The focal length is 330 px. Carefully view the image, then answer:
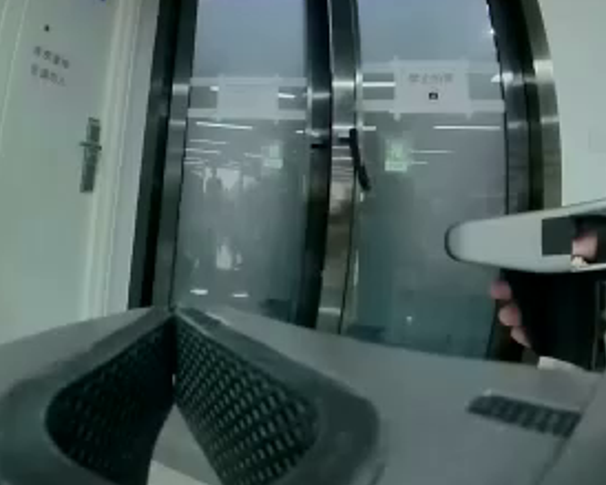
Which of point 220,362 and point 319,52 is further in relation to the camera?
point 319,52

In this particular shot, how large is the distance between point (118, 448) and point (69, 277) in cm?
145.3

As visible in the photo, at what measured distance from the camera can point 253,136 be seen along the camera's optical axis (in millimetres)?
1562

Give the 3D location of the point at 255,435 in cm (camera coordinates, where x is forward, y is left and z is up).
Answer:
(8.5, 0.9, -4.9)

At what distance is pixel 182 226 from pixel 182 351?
1675mm

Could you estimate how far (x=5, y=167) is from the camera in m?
0.787

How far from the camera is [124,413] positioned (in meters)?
0.084

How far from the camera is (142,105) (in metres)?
1.440

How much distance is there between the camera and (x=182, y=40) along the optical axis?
5.007ft

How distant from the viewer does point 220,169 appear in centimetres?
160.9

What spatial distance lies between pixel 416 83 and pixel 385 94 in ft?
0.491

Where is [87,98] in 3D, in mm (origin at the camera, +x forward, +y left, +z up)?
(1096, 876, 582)

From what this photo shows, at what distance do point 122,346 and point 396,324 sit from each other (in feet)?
5.195

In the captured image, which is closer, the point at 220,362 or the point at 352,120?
the point at 220,362

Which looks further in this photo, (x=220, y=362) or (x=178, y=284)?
(x=178, y=284)

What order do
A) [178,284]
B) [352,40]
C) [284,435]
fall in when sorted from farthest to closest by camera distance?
[178,284]
[352,40]
[284,435]

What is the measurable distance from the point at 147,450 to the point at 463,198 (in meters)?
1.581

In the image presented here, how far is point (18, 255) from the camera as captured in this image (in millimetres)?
923

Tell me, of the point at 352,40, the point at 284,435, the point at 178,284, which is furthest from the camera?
the point at 178,284

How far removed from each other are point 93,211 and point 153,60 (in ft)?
2.895

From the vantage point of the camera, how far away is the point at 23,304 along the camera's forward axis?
3.237ft

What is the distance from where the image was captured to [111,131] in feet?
4.093

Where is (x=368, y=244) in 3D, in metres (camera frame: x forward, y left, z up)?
(1.537, -0.277, -0.012)
